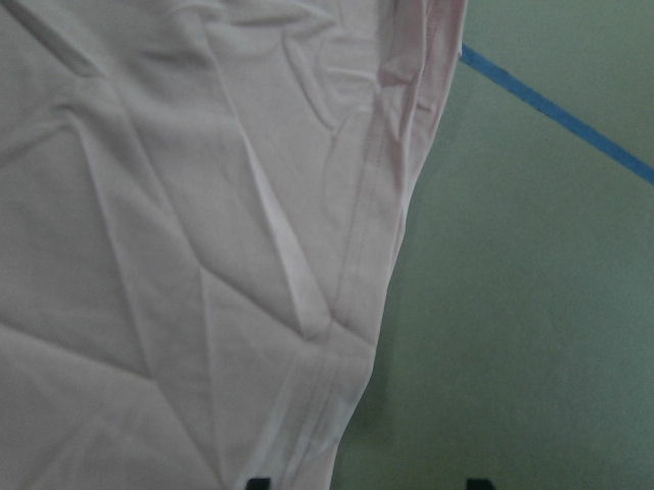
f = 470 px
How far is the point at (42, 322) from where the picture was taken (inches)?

about 5.9 in

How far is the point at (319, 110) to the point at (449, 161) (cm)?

about 6.8 cm

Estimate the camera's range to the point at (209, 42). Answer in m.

about 0.188 m

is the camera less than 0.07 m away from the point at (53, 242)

no

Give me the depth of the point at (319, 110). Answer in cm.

about 20.1 cm

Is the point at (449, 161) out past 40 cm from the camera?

no

